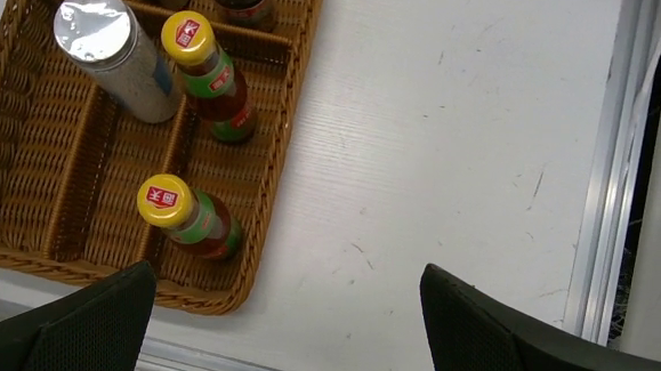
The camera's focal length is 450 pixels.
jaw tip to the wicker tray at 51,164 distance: 421 millimetres
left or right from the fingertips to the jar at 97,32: left
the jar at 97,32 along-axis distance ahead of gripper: 233 millimetres
